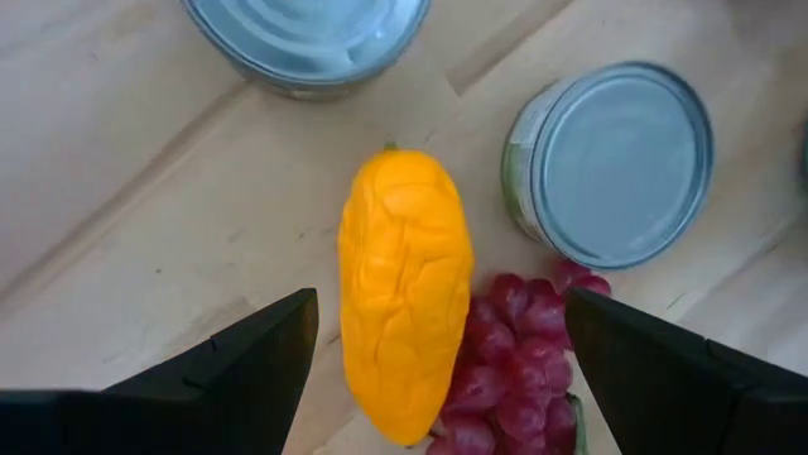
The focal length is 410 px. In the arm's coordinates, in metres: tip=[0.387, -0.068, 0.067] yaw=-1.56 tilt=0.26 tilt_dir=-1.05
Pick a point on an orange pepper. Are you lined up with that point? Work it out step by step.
Orange pepper: pixel (404, 303)
Where the gripper would land: (417, 268)
Gap right in the image ~ -0.004 m
Gap up in the image ~ -0.012 m
Image right, in the arm's axes = (cos(yaw), sin(yaw)) = (cos(-1.56), sin(-1.56)) = (0.011, -1.000)
Image up, in the arm's axes = (-sin(yaw), cos(yaw)) = (1.000, 0.011)
Move = gap right * image right + gap up * image up = -0.004 * (0.011, -1.000) + (-0.012) * (1.000, 0.011) = (-0.012, 0.004) m
Target = tip + move = (0.387, -0.068) + (-0.012, 0.004) = (0.375, -0.064) m
Length of the move = sqrt((-0.012)**2 + 0.004**2) = 0.013 m
Lined up (within 0.02 m)? 0.013 < 0.02, so yes
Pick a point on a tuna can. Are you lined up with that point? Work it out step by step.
Tuna can: pixel (614, 164)
Where the gripper would land: (417, 268)
Gap right in the image ~ 0.088 m
Gap up in the image ~ 0.032 m
Image right, in the arm's axes = (cos(yaw), sin(yaw)) = (cos(-1.56), sin(-1.56)) = (0.011, -1.000)
Image up, in the arm's axes = (-sin(yaw), cos(yaw)) = (1.000, 0.011)
Move = gap right * image right + gap up * image up = 0.088 * (0.011, -1.000) + 0.032 * (1.000, 0.011) = (0.033, -0.088) m
Target = tip + move = (0.387, -0.068) + (0.033, -0.088) = (0.420, -0.156) m
Length of the move = sqrt(0.033**2 + (-0.088)**2) = 0.094 m
Lined up (within 0.02 m)? 0.094 >= 0.02, so no
